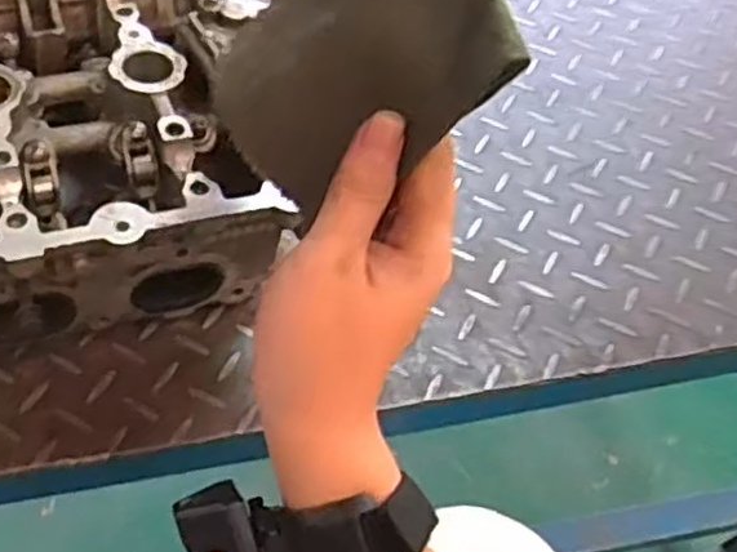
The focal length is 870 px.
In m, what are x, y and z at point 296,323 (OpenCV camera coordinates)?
(-0.028, 0.018, 0.325)

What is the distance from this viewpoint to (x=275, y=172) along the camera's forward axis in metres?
0.355

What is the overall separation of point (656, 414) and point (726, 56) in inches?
27.38

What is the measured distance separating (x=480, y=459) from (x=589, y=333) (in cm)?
62.9

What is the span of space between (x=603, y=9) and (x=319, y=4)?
0.500 meters

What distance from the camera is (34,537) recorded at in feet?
3.383

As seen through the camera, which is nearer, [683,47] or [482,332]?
[482,332]

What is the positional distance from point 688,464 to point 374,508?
1080mm

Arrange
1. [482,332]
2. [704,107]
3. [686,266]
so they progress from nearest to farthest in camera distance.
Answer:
1. [482,332]
2. [686,266]
3. [704,107]

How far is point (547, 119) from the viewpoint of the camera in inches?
27.78

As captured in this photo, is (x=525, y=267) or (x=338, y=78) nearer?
(x=338, y=78)

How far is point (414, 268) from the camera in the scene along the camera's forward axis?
12.96 inches

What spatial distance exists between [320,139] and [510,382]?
10.74 inches

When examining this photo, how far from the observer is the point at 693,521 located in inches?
40.01

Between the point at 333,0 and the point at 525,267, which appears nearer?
the point at 333,0

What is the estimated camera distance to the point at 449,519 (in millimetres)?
481

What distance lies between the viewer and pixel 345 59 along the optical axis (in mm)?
334

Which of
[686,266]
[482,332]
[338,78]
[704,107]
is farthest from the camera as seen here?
[704,107]

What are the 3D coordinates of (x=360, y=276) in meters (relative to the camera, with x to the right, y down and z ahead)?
(-0.005, 0.000, 0.322)

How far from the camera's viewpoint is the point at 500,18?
0.992 ft

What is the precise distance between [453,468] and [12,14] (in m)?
0.876

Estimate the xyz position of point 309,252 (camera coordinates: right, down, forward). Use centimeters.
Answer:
(-2.3, -0.9, 32.5)

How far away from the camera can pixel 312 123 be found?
0.341 m
